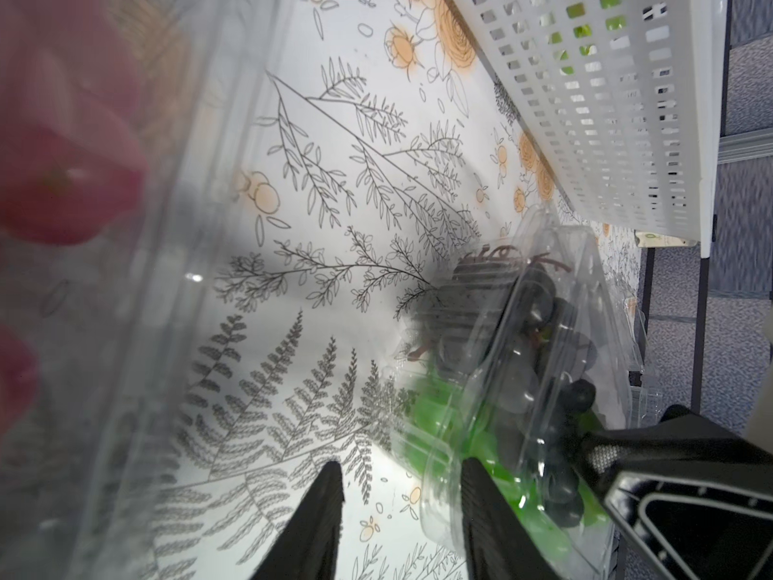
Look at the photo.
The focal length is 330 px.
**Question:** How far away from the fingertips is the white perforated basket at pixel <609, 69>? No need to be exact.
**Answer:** That's about 0.20 meters.

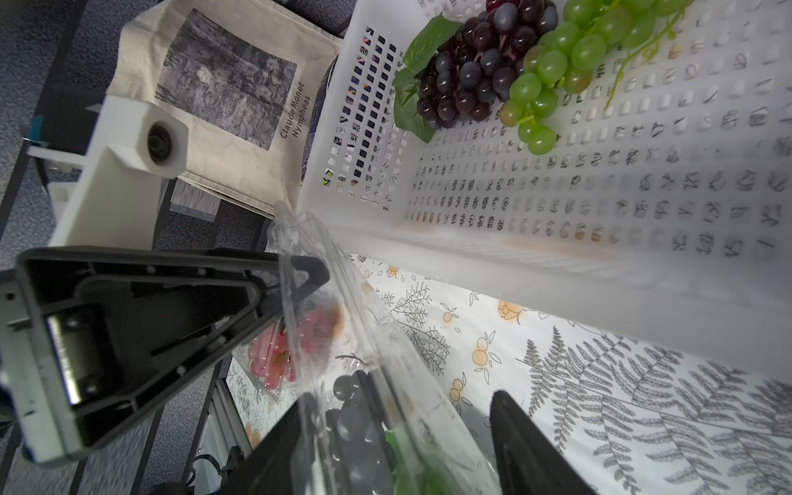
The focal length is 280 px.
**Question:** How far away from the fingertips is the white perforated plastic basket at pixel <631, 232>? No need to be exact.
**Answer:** That's about 0.17 meters.

